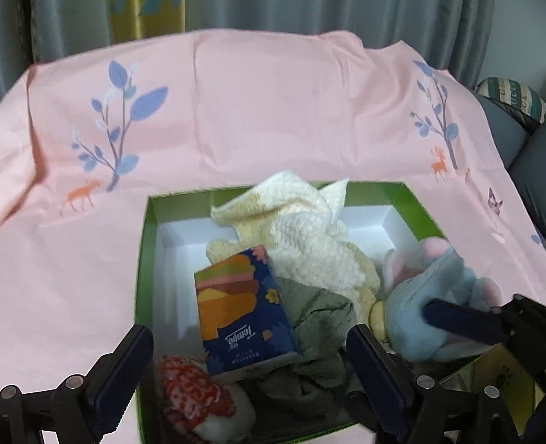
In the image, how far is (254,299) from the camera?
14.6cm

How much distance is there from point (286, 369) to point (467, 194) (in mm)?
479

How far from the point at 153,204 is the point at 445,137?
1.752 feet

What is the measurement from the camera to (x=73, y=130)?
31.0cm

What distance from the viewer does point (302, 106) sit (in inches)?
15.57

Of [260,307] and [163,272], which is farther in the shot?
[163,272]

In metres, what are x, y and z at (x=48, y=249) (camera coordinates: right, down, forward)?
(-0.270, 0.024, 0.234)

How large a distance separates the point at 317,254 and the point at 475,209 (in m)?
0.419

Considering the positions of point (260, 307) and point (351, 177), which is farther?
point (351, 177)

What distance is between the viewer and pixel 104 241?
0.255 metres

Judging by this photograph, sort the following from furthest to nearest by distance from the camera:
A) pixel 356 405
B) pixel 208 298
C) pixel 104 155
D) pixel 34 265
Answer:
pixel 104 155
pixel 34 265
pixel 208 298
pixel 356 405

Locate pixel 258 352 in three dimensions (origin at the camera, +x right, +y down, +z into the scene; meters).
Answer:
(-0.007, 0.068, 0.127)

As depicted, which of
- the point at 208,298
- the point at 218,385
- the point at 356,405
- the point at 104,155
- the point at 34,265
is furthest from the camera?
the point at 104,155

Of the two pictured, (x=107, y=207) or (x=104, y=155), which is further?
(x=104, y=155)

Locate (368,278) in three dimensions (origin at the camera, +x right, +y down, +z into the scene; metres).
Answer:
(0.077, 0.044, 0.200)

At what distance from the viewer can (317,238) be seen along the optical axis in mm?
187

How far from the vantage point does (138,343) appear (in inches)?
3.29

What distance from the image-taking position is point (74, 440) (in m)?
0.032

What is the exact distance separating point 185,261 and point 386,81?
0.473 metres

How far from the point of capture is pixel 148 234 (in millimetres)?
197

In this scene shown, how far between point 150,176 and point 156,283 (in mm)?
213

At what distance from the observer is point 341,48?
1.341 feet

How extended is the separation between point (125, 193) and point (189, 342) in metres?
0.213
